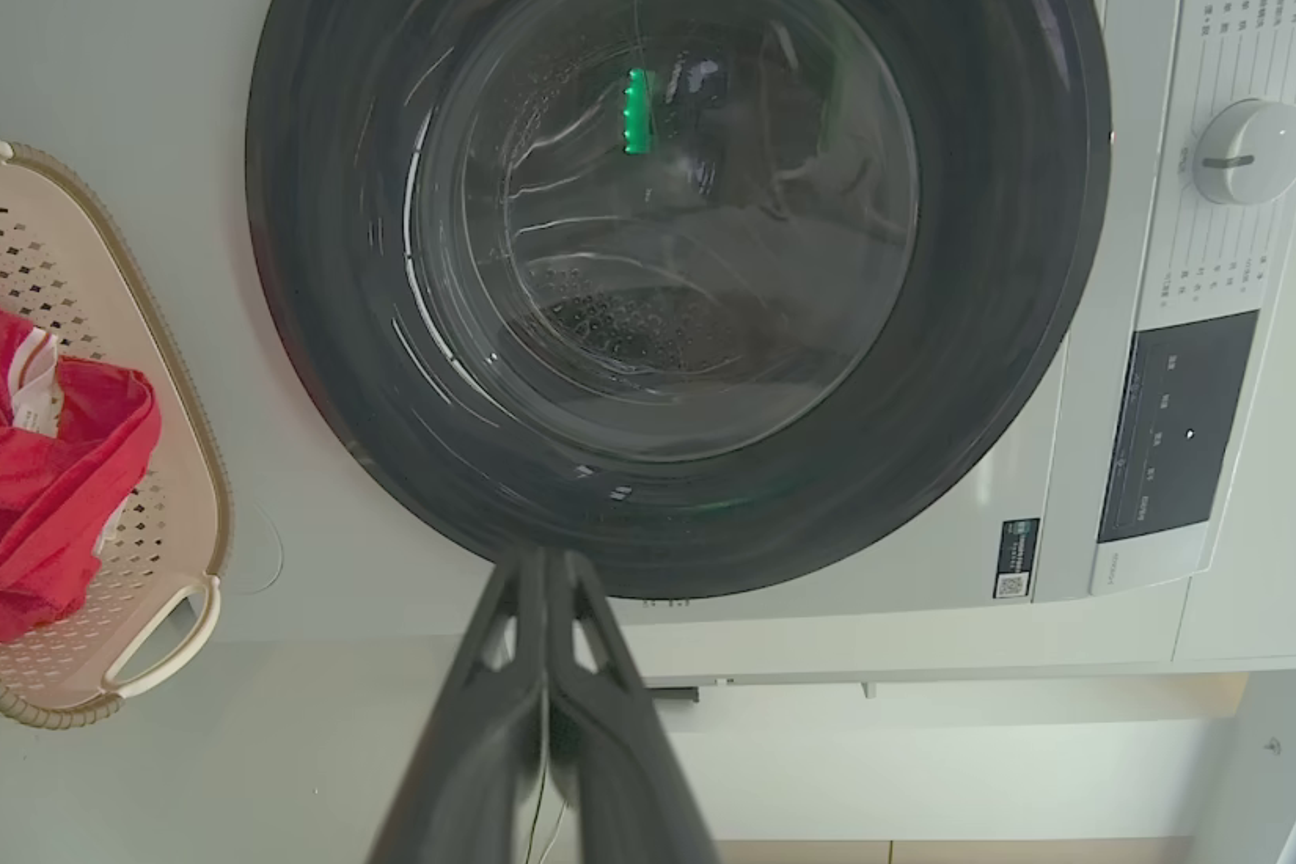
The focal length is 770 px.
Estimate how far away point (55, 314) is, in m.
0.468
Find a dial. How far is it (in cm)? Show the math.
Location: (1249, 151)
Edge pixels: (1247, 204), (1254, 99)
Size in pixels = sqrt((1254 - 1247)^2 + (204 - 99)^2) = 105 px
Real size: about 5.8 cm
Distance from the camera = focal length * real size / size in pixels = 770 * 5.8 / 105 = 42.5 cm
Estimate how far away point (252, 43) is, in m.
0.448
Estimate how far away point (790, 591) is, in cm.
56.7
